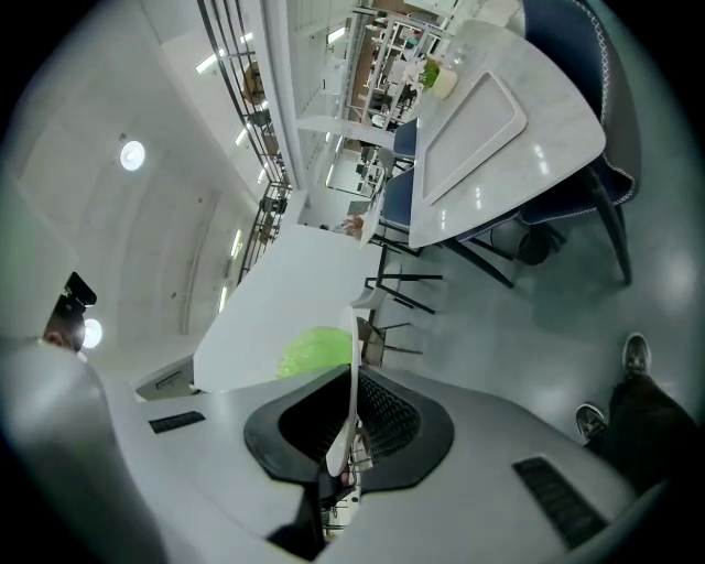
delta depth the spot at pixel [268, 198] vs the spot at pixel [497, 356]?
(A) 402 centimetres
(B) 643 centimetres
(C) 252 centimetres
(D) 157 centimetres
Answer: A
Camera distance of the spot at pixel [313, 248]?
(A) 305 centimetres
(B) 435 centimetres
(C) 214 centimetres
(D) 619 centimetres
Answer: A
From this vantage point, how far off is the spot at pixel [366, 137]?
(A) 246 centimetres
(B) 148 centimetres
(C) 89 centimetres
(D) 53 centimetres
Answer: A
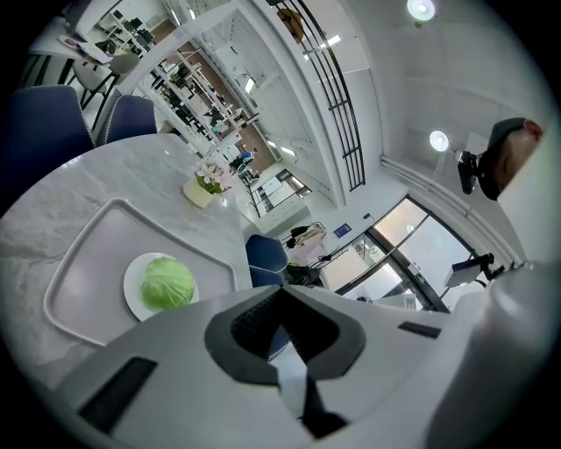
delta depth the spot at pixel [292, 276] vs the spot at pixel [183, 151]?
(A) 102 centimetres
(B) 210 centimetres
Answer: B
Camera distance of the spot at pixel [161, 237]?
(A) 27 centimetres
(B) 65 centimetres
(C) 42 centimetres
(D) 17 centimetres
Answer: A
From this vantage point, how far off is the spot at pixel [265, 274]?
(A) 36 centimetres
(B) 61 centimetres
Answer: B
